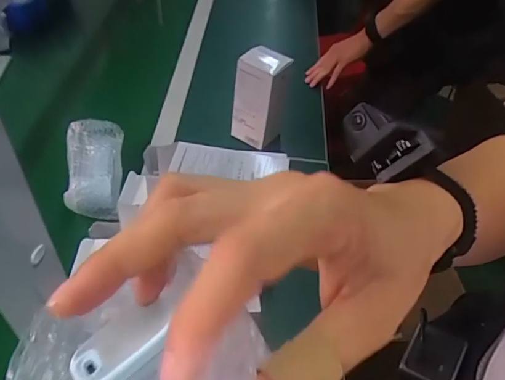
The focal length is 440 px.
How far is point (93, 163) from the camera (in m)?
0.684
